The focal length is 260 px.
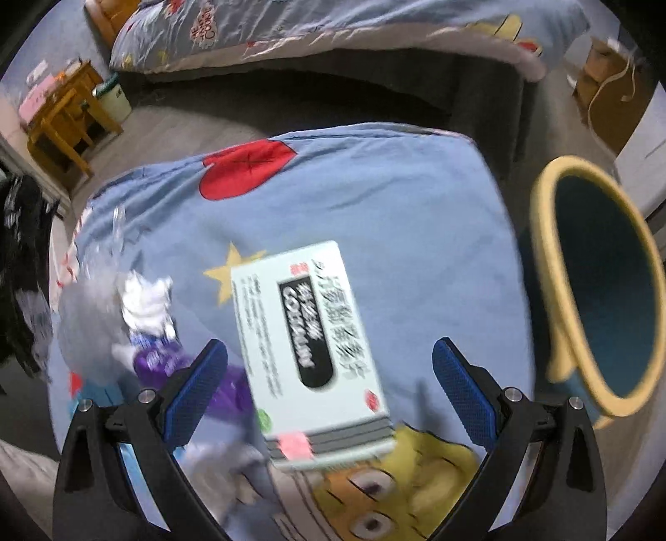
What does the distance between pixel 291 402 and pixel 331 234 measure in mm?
114

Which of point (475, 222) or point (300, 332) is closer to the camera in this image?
point (300, 332)

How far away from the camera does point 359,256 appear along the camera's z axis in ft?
0.563

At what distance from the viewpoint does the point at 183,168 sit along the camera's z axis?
21.1 cm

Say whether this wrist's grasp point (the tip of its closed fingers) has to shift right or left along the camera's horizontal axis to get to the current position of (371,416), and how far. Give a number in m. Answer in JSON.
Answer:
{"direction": "right", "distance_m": 0.021}

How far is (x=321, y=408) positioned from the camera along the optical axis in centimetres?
12.2

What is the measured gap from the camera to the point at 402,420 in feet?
0.427

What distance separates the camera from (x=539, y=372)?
0.410 ft

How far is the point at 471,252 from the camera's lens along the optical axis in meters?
0.160

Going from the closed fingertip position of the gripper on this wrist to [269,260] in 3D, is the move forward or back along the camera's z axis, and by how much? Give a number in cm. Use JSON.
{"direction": "forward", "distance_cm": 2.5}

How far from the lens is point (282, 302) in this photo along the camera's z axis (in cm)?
14.4

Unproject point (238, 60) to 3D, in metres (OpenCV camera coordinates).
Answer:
(-0.227, -0.529, 0.444)

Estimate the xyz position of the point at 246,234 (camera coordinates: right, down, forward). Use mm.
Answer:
(-64, -29, 189)

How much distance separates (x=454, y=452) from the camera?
115mm

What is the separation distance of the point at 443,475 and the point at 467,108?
45.8 centimetres

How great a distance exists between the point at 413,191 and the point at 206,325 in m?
0.184

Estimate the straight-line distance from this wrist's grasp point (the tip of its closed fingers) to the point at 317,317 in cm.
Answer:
1.8

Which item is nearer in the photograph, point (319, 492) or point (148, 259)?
point (319, 492)

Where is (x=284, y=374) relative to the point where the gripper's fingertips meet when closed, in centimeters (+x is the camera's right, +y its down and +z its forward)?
(-2.6, 1.9, 0.1)

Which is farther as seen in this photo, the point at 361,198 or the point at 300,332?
the point at 361,198

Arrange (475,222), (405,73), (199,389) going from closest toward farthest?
(199,389) < (475,222) < (405,73)

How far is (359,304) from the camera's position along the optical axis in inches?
6.30

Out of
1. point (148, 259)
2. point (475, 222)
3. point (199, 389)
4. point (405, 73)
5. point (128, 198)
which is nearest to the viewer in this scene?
point (199, 389)

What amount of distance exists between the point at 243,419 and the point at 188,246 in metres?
0.144

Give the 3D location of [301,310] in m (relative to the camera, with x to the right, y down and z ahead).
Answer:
(-0.015, 0.021, 0.142)

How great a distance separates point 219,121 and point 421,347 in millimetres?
809

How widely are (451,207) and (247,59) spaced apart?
0.587 meters
